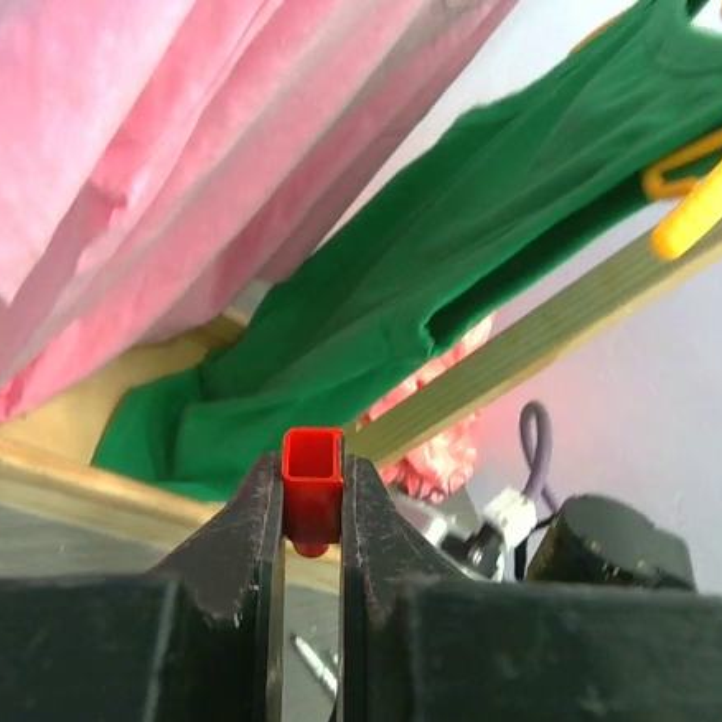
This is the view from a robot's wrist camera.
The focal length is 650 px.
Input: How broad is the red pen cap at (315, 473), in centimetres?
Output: 1.1 cm
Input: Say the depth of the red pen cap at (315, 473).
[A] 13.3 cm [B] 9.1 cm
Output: A
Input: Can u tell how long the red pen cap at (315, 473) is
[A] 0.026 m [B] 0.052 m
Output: A
